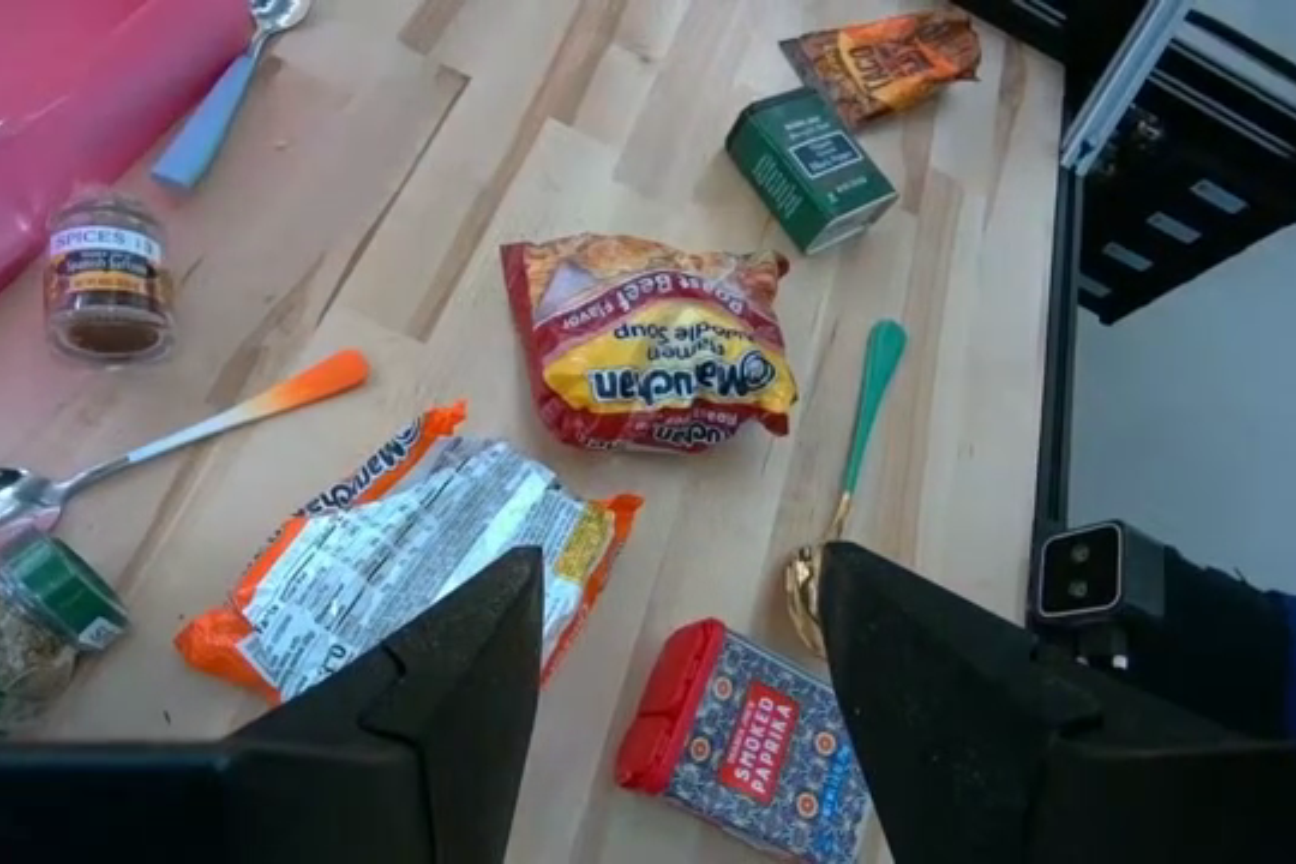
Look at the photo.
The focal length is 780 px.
Rotate the picture 90 degrees clockwise. Does the red noodle packet at pixel (646, 342) end up below or above the orange-and-white noodle packet at pixel (416, 565)? Answer: below
For an arm entering from the right edge of the camera's view, which of the orange-and-white noodle packet at pixel (416, 565) or the red noodle packet at pixel (646, 342) is first in line? Answer: the red noodle packet
